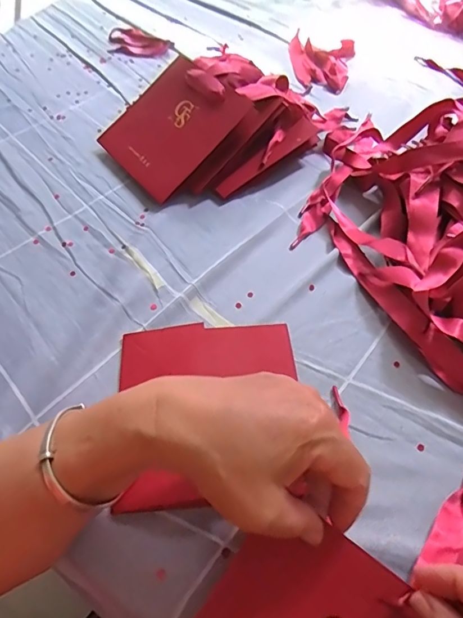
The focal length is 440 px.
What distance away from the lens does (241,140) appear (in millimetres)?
469

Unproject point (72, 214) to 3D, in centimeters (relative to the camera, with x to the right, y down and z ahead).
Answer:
(-16.9, -10.1, 46.5)

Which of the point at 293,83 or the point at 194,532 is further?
the point at 293,83

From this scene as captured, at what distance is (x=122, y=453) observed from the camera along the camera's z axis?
0.220m

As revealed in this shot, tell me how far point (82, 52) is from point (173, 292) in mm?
543

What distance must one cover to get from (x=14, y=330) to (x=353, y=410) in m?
0.290

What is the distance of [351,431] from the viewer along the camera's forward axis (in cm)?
32.8

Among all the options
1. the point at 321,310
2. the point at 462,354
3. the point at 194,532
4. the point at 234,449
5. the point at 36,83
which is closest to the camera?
the point at 234,449

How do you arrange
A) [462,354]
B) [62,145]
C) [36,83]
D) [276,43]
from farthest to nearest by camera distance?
1. [276,43]
2. [36,83]
3. [62,145]
4. [462,354]

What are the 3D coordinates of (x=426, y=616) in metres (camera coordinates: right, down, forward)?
(0.102, 0.161, 0.229)

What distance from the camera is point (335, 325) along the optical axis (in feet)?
1.275

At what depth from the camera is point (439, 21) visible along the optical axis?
33.01 inches

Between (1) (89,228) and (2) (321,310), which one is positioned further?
(1) (89,228)

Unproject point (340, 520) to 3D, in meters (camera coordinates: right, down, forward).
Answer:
(0.061, 0.119, 0.246)

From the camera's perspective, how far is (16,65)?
67.9 centimetres

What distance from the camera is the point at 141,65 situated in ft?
2.298

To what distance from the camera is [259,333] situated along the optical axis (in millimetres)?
369

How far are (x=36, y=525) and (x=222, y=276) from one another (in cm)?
24.8

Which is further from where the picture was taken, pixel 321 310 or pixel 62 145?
pixel 62 145

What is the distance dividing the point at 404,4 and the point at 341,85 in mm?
369

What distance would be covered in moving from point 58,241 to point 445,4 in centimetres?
83.1

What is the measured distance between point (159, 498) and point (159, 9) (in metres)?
0.918

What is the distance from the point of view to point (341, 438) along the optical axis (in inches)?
8.80
